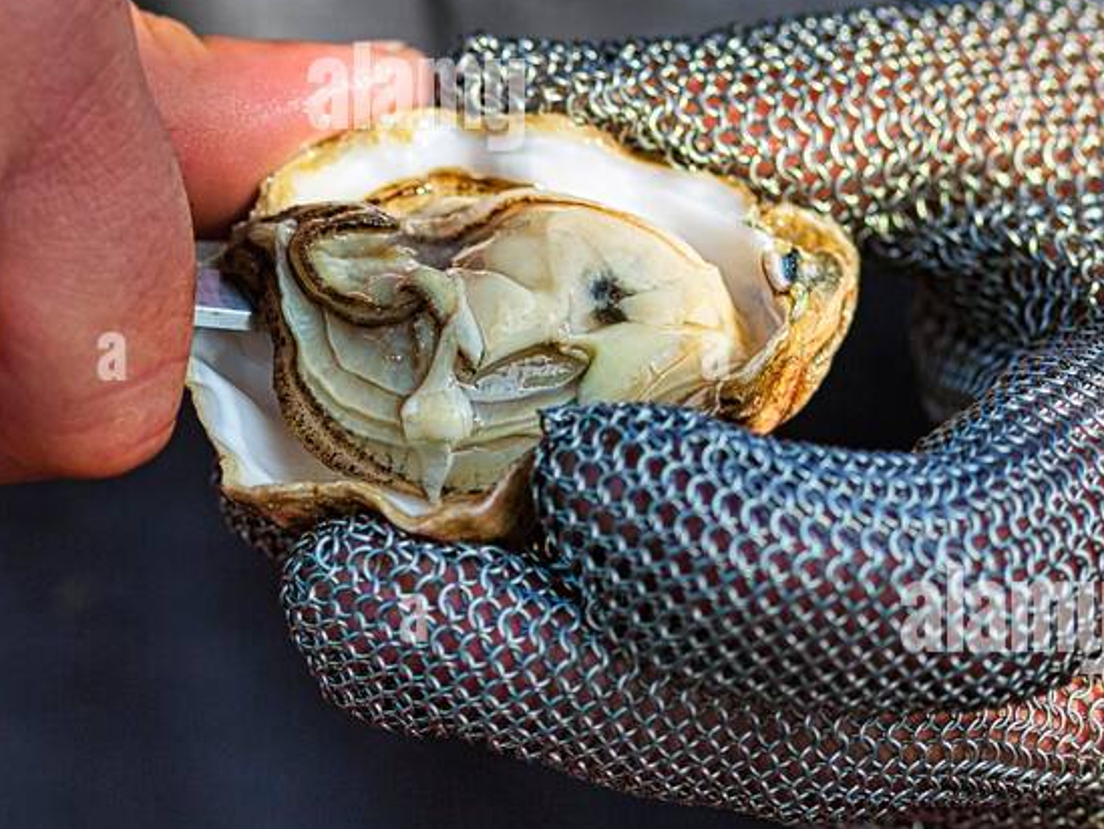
Depth reading at the chainmail glove at (1086, 463) in cm? Format: JSON
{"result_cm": 25.7}
Depth reading at the spot at pixel (463, 417) in cm? Format: JSON
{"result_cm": 27.3}
What distance is there between the chainmail glove at (1086, 463) and the oyster at (497, 316) in cm? Format: JSON
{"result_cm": 6.0}
How far into the scene is the spot at pixel (582, 357), counting from the camera in cm? Format: JSON
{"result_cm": 27.8}
how far is the spot at pixel (463, 417) from the spot at pixel (560, 602) in real life
[cm] Format: JSON
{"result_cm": 2.6}
Depth estimate for the spot at pixel (433, 163), please. [cm] Format: JSON
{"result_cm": 28.9}
i need the depth for the oyster
[cm] Format: JSON
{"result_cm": 27.8}
